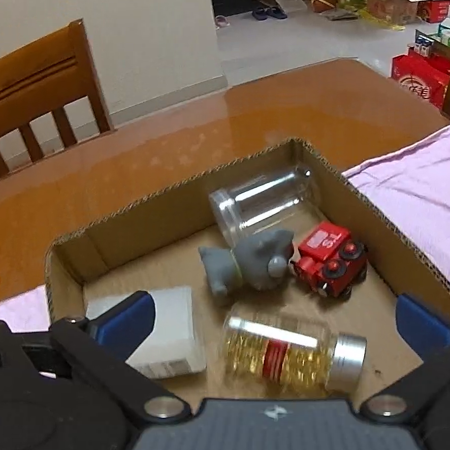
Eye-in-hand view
To slide the grey toy until it touches the red toy truck, which way, right or left, must the grey toy be pushed as seen in the image?
[1] right
[2] left
=> 1
If the red toy truck were nudged slightly leftward in the image, would it get farther sideways from the grey toy?
[1] yes
[2] no
=> 2
